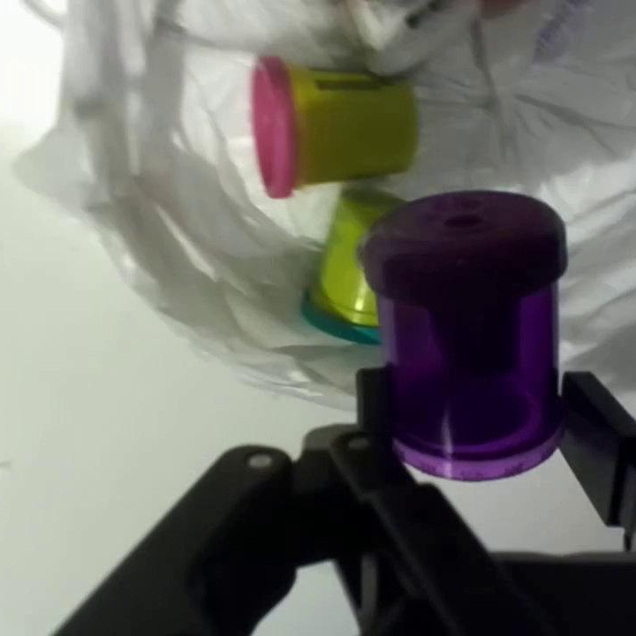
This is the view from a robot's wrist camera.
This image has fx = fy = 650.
Ignoring the half of the frame that the purple container at pixel x=466, y=335 is in, which half remains to look at, right or left?
Answer:
left
Suppose I mirror this picture across its vertical axis. Would the purple container at pixel x=466, y=335 then appear on the left or right?
Answer:
left
